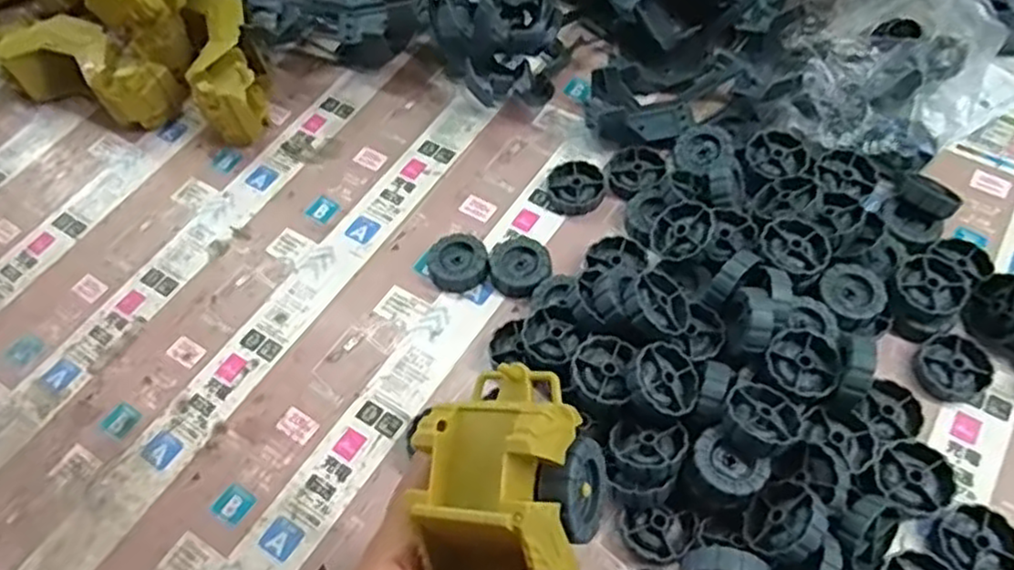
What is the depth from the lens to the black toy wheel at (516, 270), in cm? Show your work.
Opposite edges: (488, 266), (552, 266)
Actual size across the view ≈ 4.0 cm
Size in the image = 552 − 488 = 64 px
Focal length ≈ 730 px
Distance from the camera = focal length × actual size ÷ size in the image = 730 × 4.0 ÷ 64 = 45.6 cm
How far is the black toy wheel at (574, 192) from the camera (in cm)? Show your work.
Opposite edges: (543, 188), (605, 188)
Actual size across the view ≈ 4.2 cm
Size in the image = 605 − 543 = 62 px
Distance from the camera = focal length × actual size ÷ size in the image = 730 × 4.2 ÷ 62 = 49.5 cm
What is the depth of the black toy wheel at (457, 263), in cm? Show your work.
Opposite edges: (425, 262), (489, 262)
Actual size across the view ≈ 4.1 cm
Size in the image = 489 − 425 = 64 px
Distance from the camera = focal length × actual size ÷ size in the image = 730 × 4.1 ÷ 64 = 46.8 cm
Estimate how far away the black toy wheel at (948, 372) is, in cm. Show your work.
Opposite edges: (912, 369), (994, 369)
Actual size across the view ≈ 4.7 cm
Size in the image = 994 − 912 = 82 px
Distance from the camera = focal length × actual size ÷ size in the image = 730 × 4.7 ÷ 82 = 41.8 cm
